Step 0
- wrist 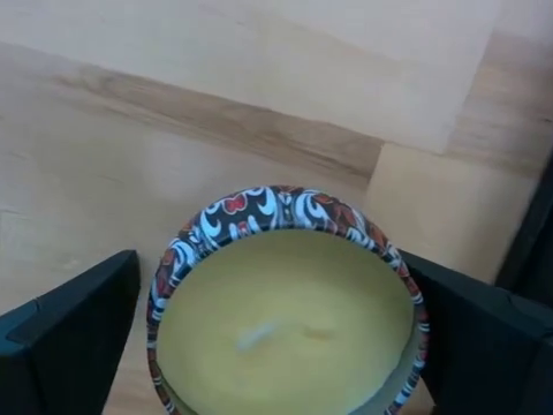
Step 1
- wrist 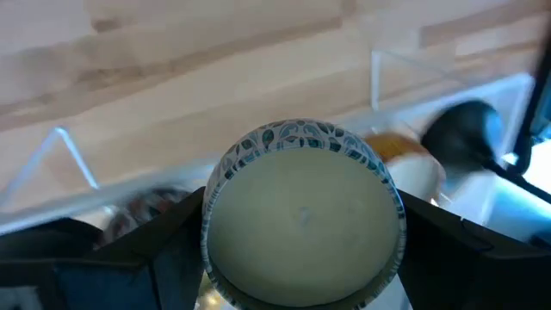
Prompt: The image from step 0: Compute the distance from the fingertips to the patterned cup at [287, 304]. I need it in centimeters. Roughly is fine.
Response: 3 centimeters

